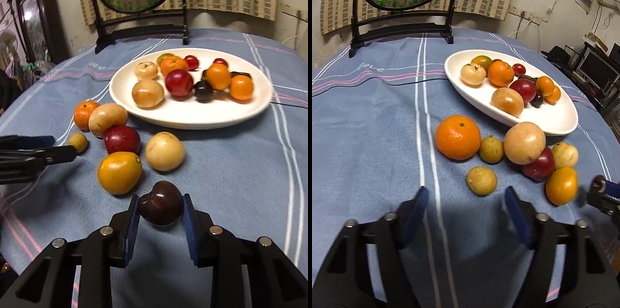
Tell me how far into the scene the dark purple plum at pixel (161, 208) sits, measured from the camera. No need to be exact. Say it as you would aloud.
one hundred two millimetres
What's the z-distance of the orange-yellow fruit at pixel (119, 172) from the camera? No need to be exact. Say it as you would aloud.
one hundred thirty-three millimetres
Range to the red plum at pixel (122, 140)? No need to be exact. Say it as you would aloud.
one hundred sixty-two millimetres
What's the depth to the pale yellow fruit at pixel (165, 150)? No need to be exact. Say it as you would aloud.
one hundred forty-six millimetres
Of the spot at (124, 216) and the spot at (46, 156), is the latter farther from the camera? Reply YES or NO.
YES
The spot at (172, 232) — depth? No need to be exact. Say it as you would aloud.
one hundred twenty-seven millimetres
Okay, the spot at (107, 207) versus the spot at (51, 123): which one's closer to the camera?
the spot at (107, 207)
